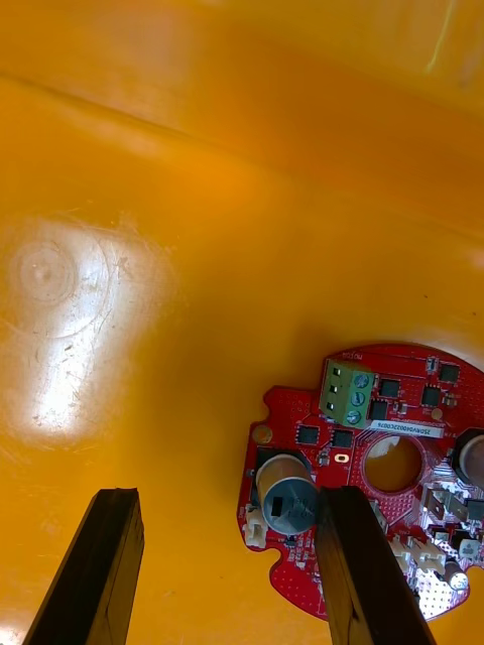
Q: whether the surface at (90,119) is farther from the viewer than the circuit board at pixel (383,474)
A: no
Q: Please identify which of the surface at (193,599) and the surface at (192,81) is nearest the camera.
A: surface at (192,81)
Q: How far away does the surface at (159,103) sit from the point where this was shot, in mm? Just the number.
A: 102
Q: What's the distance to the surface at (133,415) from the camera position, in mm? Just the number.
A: 121
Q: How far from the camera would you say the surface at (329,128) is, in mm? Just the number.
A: 104
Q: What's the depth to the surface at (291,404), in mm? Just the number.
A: 117
